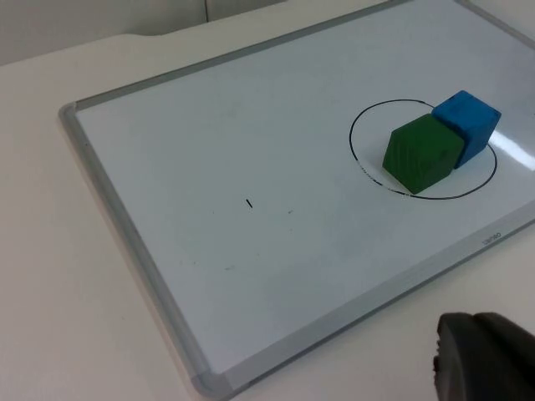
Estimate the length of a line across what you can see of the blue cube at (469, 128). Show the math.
Real span: about 6.6 cm
Edges: (450, 98), (483, 149)
Span in the image = sqrt((483 - 450)^2 + (149 - 98)^2) = 61 px
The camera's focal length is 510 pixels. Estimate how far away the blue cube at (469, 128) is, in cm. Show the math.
Distance = focal length * real span / span in the image = 510 * 6.6 / 61 = 55.2 cm
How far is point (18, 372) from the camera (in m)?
0.394
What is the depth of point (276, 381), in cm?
39.1
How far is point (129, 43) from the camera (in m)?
0.695
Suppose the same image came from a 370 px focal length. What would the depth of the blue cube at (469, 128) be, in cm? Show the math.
Distance = focal length * real span / span in the image = 370 * 6.6 / 61 = 40.0 cm
